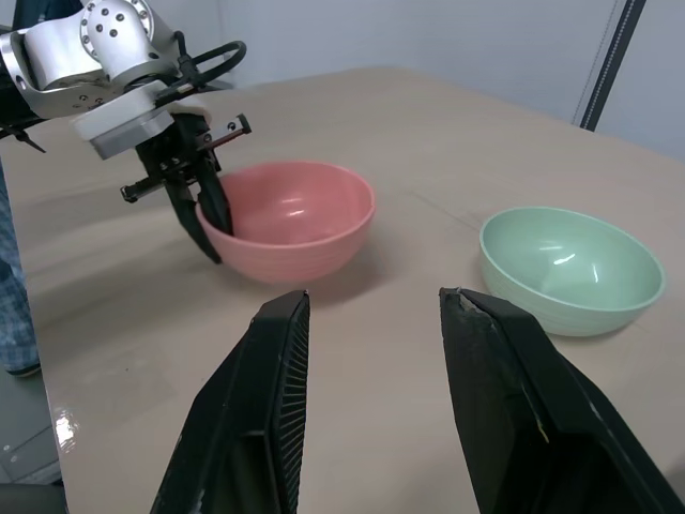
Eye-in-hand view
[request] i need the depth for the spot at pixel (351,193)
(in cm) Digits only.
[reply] 35.7
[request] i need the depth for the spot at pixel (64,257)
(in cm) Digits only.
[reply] 36.9
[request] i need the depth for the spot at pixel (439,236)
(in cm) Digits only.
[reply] 40.4
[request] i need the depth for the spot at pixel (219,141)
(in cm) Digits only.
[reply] 31.1
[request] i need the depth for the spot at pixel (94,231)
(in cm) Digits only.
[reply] 39.8
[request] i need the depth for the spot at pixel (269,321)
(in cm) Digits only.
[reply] 7.7
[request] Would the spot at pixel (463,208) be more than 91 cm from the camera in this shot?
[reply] no
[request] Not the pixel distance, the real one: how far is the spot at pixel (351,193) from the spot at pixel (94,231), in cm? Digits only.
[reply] 24.7
